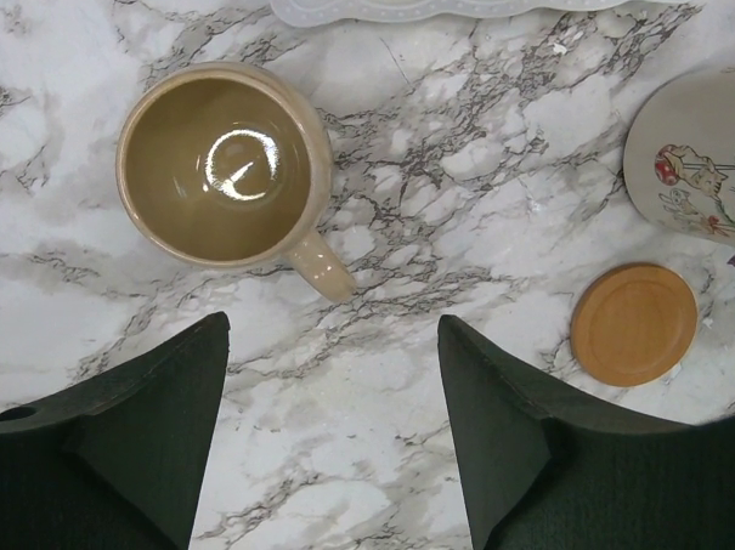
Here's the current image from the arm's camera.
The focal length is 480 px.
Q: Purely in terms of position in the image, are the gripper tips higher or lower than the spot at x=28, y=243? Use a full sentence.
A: In the image, the gripper tips appear lower than the spot at x=28, y=243.
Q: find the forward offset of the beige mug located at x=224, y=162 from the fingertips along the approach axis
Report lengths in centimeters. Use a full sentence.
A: Only counting the approach direction, the beige mug located at x=224, y=162 is forward of the fingertip plane by 14.4 centimeters.
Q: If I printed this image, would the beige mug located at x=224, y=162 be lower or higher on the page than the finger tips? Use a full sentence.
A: The beige mug located at x=224, y=162 is higher in the image.
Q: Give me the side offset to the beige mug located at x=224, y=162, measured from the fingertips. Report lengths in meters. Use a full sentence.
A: The side offset from the fingertips to the beige mug located at x=224, y=162 works out to 0.069 meters to the left.
